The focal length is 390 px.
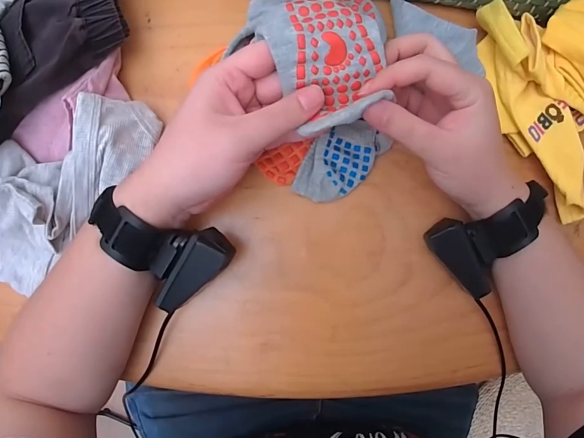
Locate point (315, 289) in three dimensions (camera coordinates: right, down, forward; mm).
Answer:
(19, 58, 315)

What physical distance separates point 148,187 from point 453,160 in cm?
19.8

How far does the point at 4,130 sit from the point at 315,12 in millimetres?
285

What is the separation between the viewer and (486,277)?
0.29m

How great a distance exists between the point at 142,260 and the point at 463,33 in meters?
0.31

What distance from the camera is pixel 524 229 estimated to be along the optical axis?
24.8 cm

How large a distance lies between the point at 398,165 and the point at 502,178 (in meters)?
0.09

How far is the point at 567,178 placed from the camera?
0.913 feet

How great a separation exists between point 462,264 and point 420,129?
4.77 inches

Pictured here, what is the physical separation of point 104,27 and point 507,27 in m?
0.34

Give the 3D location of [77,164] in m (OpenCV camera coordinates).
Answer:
(-0.168, -0.036, 0.270)

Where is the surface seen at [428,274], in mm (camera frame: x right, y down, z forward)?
(114, 50, 315)

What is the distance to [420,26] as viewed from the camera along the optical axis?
28.3cm

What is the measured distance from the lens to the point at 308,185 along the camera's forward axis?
30.2 centimetres

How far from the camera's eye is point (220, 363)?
1.023 feet

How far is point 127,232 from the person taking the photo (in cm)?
24.0

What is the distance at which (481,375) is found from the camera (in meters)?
0.32

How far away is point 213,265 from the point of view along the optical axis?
0.26 m
